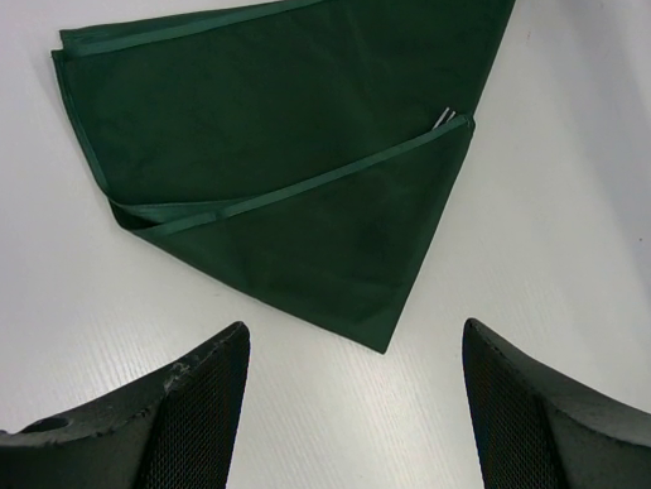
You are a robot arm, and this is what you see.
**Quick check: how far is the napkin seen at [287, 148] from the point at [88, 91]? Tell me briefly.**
About 15.7 cm, straight-line.

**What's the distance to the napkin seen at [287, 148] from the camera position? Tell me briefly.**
Around 42.7 cm.

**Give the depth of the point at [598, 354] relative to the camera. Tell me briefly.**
The point at [598, 354] sits about 47.7 cm away.

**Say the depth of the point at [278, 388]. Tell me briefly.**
Roughly 40.6 cm.

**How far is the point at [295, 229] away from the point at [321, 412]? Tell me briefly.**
~15.5 cm

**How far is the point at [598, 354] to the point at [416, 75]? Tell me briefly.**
I'd say 32.9 cm.

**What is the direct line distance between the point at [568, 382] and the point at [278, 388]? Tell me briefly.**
33.7 cm or so.

